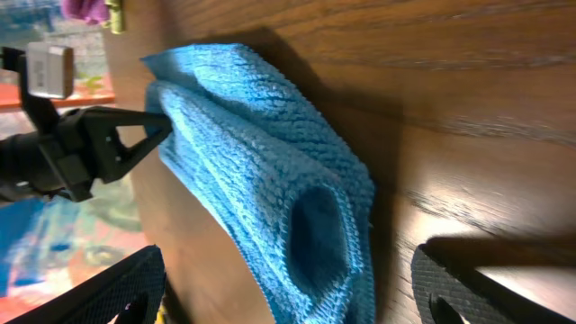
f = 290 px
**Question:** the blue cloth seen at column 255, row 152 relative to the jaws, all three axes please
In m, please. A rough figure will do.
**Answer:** Left 0.01 metres, up 0.03 metres, forward 0.03 metres.

